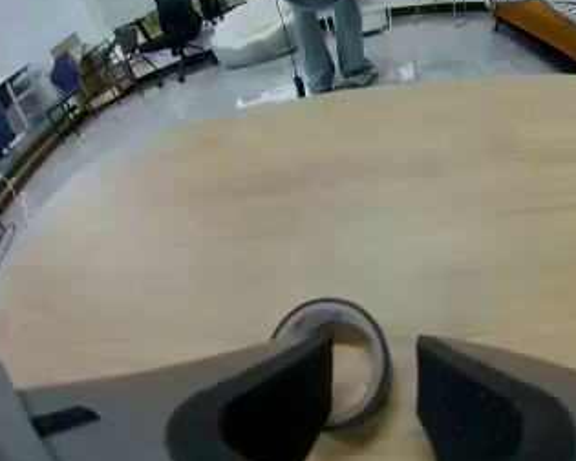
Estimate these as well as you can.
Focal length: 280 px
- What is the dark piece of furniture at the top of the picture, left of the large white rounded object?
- It is a black office chair.
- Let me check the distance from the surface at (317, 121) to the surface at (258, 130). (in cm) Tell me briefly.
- The surface at (317, 121) and the surface at (258, 130) sit about 6.4 centimetres from each other.
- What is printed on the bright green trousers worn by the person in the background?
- The person's trousers are not bright green; they are a blue-grey colour.
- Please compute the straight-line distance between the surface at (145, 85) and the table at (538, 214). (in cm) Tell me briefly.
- The surface at (145, 85) and the table at (538, 214) sit about 384.7 centimetres from each other.
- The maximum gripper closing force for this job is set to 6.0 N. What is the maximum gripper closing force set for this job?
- The maximum gripper closing force is set to 6.0 N.
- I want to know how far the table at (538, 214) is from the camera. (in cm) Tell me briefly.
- The distance between the lens and the table at (538, 214) is 11.8 centimetres.
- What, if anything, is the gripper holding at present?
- Nothing appears to be held
